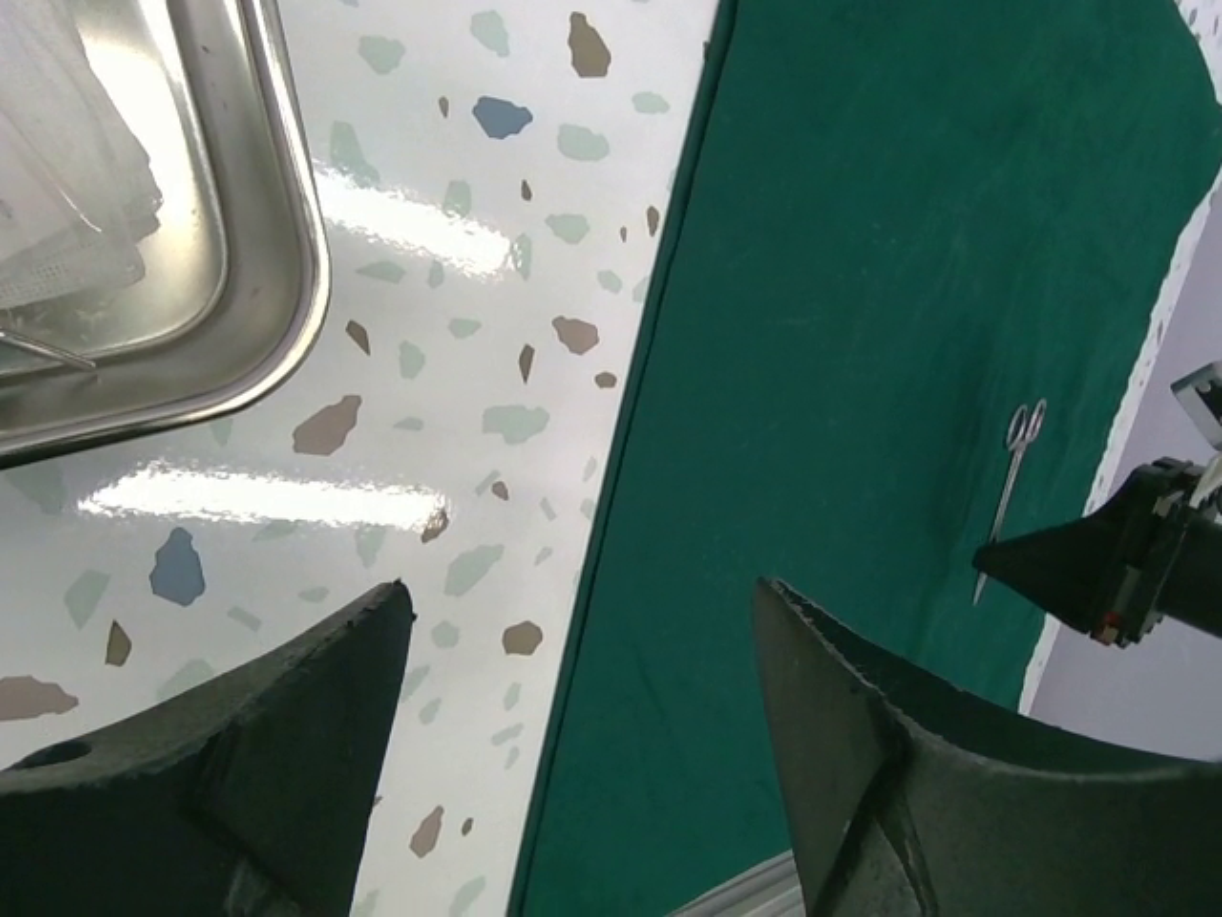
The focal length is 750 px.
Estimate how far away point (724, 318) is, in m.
0.301
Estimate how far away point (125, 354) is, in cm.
17.0
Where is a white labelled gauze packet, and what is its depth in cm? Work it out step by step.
Position in the image: (79, 190)
Edge pixels: (80, 41), (80, 289)
Span in pixels = 289 - 41 = 248 px
Real span: about 4.8 cm
Depth = focal length * real span / span in pixels = 750 * 4.8 / 248 = 14.5 cm
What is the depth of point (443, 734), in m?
0.267
